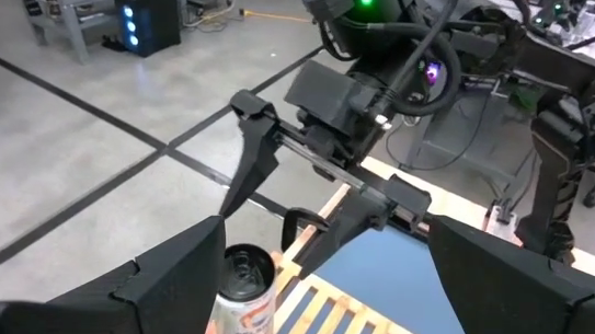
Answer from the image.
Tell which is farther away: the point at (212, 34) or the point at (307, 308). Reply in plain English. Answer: The point at (212, 34) is deeper.
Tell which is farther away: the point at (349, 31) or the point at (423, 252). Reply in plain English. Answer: The point at (423, 252) is deeper.
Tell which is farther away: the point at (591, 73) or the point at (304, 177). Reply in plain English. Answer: The point at (304, 177) is deeper.
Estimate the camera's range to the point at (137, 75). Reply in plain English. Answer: Approximately 2.826 meters.
